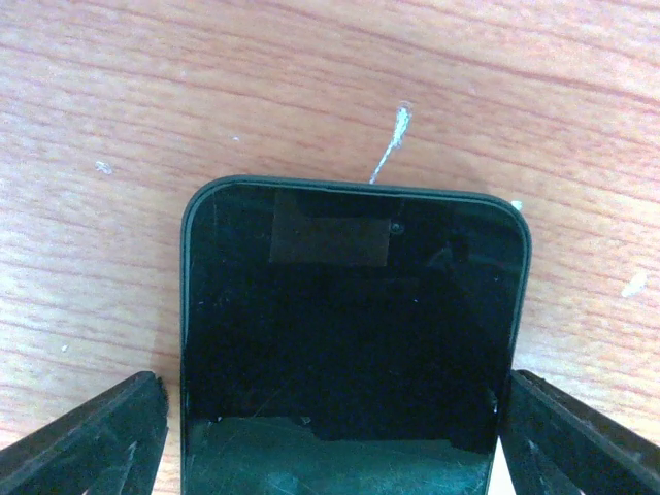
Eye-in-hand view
Query: Give me the range from the camera to pixel (597, 231). Roughly is fine. Use a full sentence.
Result: The camera is separated from pixel (597, 231) by 92 millimeters.
Query: How far off is pixel (98, 437) from whoever took this picture? Roughly is fine. Use a full sentence.
Result: The distance from the camera to pixel (98, 437) comes out to 69 millimeters.
Query: Estimate how far from the lens pixel (261, 429) is. Roughly is fine. Use a full sentence.
Result: The distance between the lens and pixel (261, 429) is 90 millimeters.
Query: Find the real distance, not the image one, between pixel (98, 437) and pixel (261, 429). Roughly is fine. Use a full sentence.
Result: From pixel (98, 437) to pixel (261, 429) it is 33 millimeters.
Query: Estimate how far from the lens pixel (143, 52) is. Roughly is fine. Use a full sentence.
Result: The distance from the camera to pixel (143, 52) is 84 millimeters.
